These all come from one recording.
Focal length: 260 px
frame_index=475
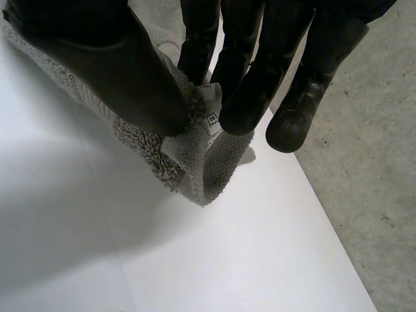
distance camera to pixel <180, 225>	23.5 centimeters
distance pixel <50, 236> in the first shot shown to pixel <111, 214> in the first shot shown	4.3 centimeters
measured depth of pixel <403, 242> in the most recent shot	52.2 centimeters
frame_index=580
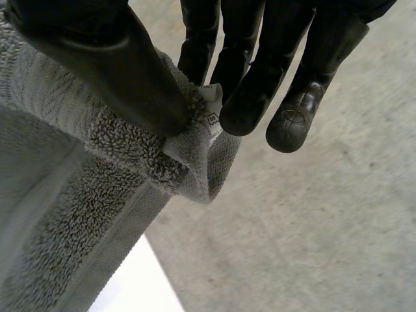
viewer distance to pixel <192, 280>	68.4 centimeters
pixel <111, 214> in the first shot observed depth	18.7 centimeters
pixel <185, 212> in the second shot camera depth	70.6 centimeters
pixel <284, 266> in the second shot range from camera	62.3 centimeters
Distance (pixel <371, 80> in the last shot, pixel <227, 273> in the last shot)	59.6 centimeters
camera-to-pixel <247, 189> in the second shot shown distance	66.4 centimeters
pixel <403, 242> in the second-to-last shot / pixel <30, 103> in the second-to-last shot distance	66.9 centimeters
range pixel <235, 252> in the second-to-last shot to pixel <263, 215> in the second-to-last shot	10.1 centimeters
